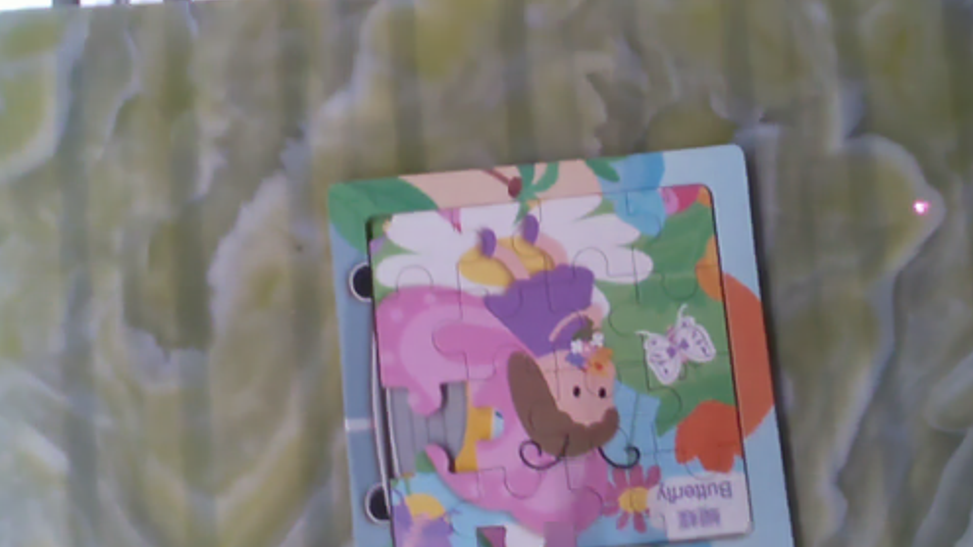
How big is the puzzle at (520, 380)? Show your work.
Physical span ~ 13.7 cm
Opposite edges: (370, 394), (768, 357)
Apparent span = sqrt((768 - 370)**2 + (394 - 357)**2) = 400 px
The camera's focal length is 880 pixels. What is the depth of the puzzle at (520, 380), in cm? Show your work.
Depth = focal length * physical span / apparent span = 880 * 13.7 / 400 = 30.1 cm
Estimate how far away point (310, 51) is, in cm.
31.8
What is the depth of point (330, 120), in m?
0.316
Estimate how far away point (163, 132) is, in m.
0.315
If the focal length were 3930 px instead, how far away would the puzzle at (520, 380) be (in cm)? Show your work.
Depth = focal length * physical span / apparent span = 3930 * 13.7 / 400 = 134.6 cm
